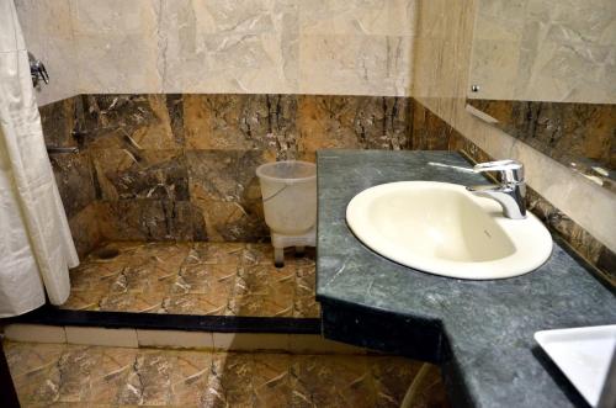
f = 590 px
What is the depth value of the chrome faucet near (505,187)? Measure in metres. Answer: 1.464 metres
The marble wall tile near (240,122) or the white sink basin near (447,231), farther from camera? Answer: the marble wall tile
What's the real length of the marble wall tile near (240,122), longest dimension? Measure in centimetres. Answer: 50.9 centimetres
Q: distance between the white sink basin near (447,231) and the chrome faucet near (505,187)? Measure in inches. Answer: 9.2 inches
